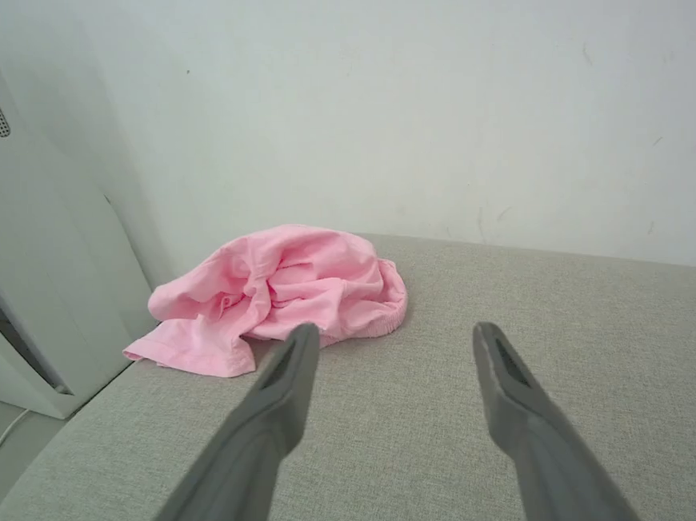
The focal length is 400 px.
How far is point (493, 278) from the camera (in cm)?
42.0
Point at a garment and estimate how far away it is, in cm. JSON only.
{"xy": [276, 296], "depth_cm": 33.3}
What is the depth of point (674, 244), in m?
0.600
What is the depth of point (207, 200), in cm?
79.9
